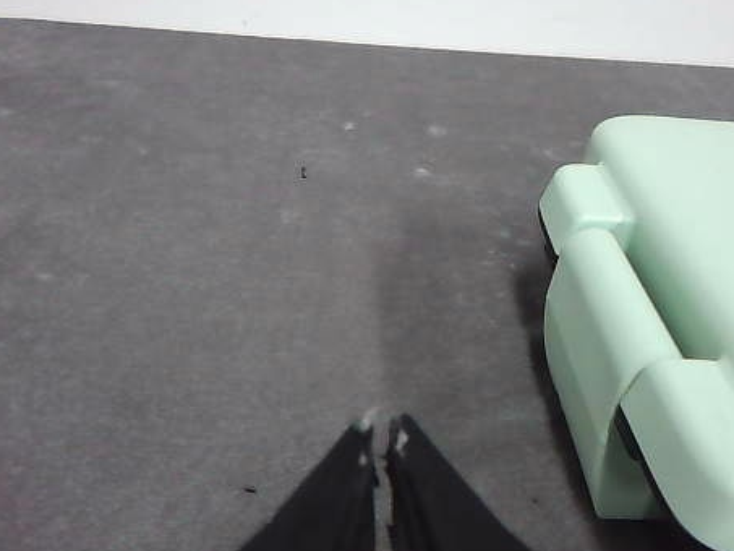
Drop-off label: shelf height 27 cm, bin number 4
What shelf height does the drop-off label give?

27 cm

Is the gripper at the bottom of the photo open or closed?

Closed, or nearly so

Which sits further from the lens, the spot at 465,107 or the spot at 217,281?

spot at 465,107

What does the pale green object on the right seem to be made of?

It seems to be made of smooth, glossy plastic.

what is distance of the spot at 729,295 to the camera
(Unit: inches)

8.8

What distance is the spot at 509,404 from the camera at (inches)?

12.2

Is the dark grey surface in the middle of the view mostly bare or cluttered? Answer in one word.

Bare

